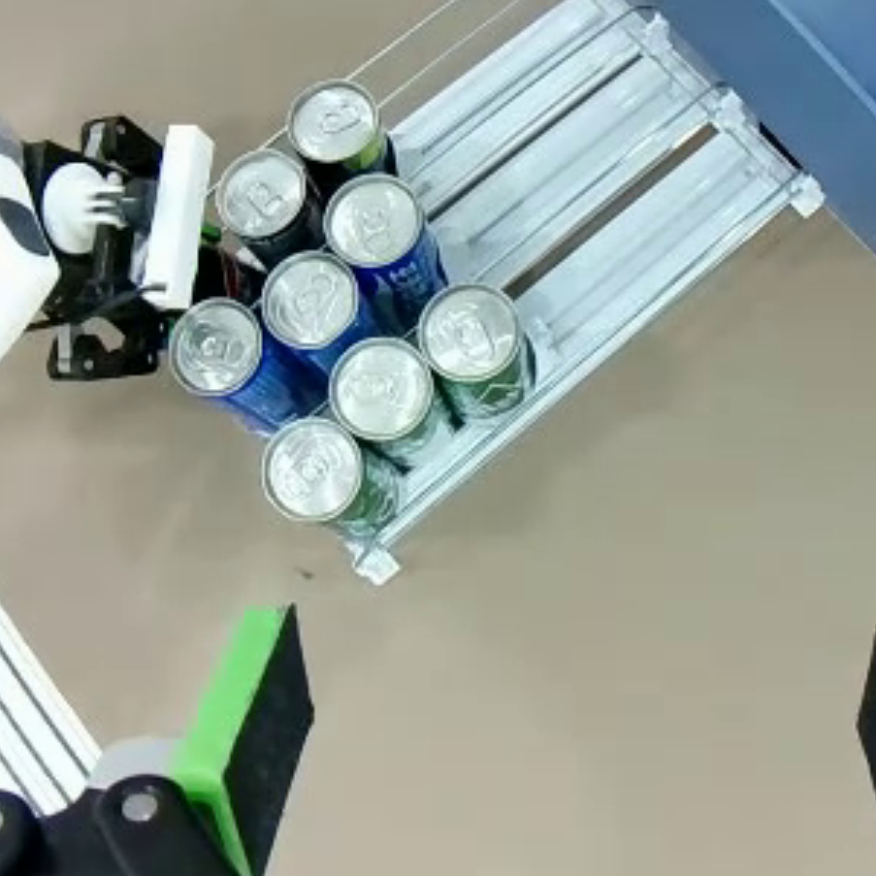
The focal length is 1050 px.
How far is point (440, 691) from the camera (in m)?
0.611
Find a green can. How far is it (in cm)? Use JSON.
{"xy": [475, 347], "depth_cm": 51.5}
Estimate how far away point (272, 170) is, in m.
0.557
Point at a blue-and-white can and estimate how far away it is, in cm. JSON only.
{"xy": [379, 231], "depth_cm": 53.0}
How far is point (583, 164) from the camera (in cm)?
68.3
